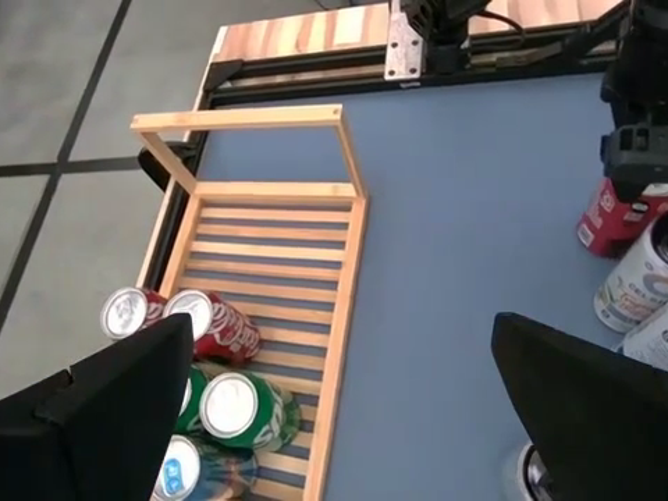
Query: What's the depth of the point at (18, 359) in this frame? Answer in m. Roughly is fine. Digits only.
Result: 1.57
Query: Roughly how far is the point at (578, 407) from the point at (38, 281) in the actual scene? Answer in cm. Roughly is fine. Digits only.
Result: 205
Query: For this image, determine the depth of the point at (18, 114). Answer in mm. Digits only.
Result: 2279
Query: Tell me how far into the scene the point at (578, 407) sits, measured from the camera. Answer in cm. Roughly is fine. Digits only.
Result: 8
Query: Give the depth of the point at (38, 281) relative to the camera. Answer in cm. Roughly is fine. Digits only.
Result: 172
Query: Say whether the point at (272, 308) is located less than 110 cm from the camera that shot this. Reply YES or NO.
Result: YES.
